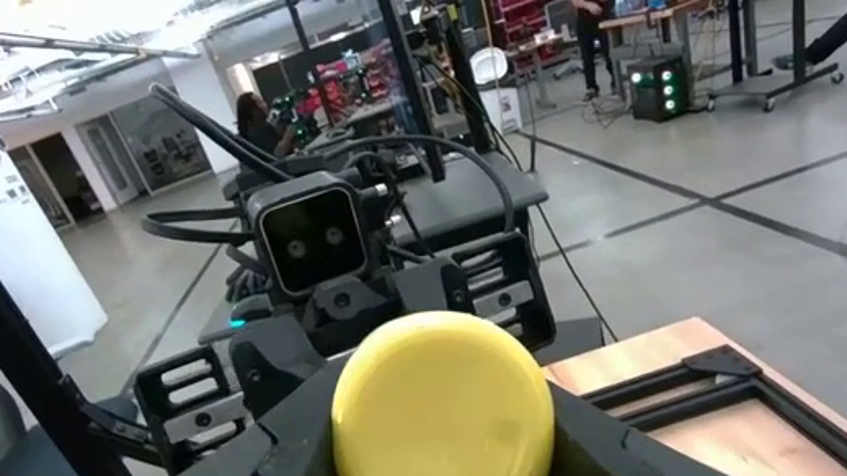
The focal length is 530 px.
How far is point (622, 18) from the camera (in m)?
4.751
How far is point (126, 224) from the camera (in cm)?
591.3
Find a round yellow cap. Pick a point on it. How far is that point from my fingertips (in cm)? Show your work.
Where the fingertips would meet: at (426, 382), depth ≈ 10.9 cm
Round yellow cap: at (443, 403), depth ≈ 7.6 cm
Ahead = object depth − fingertip depth = 7.6 − 10.9 = -3.3 cm
Right of the fingertips ≈ -0.1 cm
Down from the fingertips ≈ -0.2 cm
Total distance = √(ahead² + right² + down²) = √((-3.3)² + (-0.1)² + (-0.2)²) = 3.3 cm
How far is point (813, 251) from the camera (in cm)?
230.6
